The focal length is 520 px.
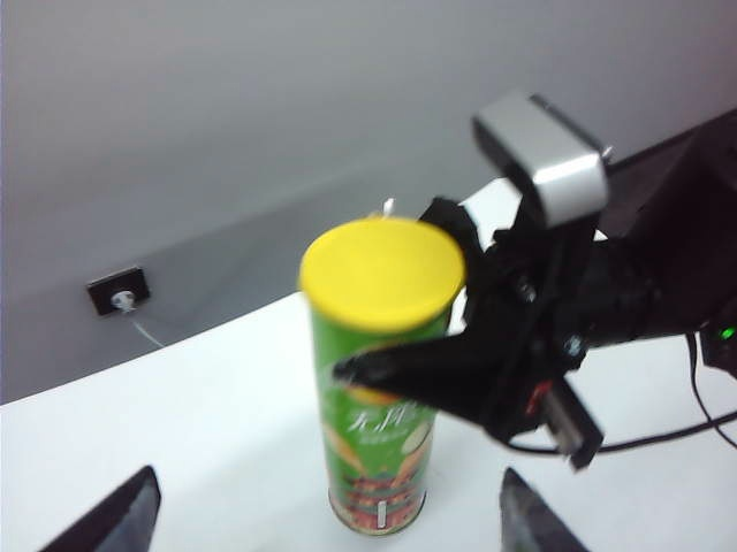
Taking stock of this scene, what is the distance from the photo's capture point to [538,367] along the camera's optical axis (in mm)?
210

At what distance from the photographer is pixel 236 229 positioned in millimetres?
927

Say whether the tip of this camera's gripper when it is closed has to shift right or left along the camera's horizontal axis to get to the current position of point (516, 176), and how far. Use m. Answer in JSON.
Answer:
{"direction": "right", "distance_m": 0.063}

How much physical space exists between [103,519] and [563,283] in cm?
18.8

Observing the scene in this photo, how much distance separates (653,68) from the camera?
1398 mm

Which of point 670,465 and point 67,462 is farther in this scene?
point 670,465

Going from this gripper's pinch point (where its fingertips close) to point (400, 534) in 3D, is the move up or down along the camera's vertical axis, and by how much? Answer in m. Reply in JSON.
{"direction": "down", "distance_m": 0.165}

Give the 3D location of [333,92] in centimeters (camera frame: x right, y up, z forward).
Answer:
(-7.1, 29.4, 83.2)

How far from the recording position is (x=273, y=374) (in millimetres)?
487

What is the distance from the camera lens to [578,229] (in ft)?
0.678

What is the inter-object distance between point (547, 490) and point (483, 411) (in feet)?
0.940

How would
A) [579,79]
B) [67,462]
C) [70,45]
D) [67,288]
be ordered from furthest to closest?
[579,79]
[67,288]
[70,45]
[67,462]

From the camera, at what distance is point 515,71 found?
1069mm

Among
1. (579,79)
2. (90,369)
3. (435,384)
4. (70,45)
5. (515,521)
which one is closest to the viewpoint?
(515,521)

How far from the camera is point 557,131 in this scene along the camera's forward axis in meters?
0.200

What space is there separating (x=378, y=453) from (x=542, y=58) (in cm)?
103.2

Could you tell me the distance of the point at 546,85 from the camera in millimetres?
1168

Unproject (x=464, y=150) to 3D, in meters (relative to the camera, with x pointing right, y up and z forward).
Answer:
(0.193, 0.285, 1.167)

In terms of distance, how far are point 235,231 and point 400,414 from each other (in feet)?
2.408

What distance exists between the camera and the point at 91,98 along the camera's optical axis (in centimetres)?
62.2

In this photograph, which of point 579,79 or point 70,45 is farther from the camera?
point 579,79

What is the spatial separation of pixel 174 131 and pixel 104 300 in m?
0.326

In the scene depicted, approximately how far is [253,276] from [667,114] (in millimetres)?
1434

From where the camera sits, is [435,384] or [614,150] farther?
[614,150]

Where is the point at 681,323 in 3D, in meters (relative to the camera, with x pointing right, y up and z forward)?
(0.150, -0.023, 0.260)

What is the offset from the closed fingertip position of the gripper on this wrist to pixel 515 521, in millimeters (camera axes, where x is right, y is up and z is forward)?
(33, -4, -5)

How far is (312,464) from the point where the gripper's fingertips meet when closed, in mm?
369
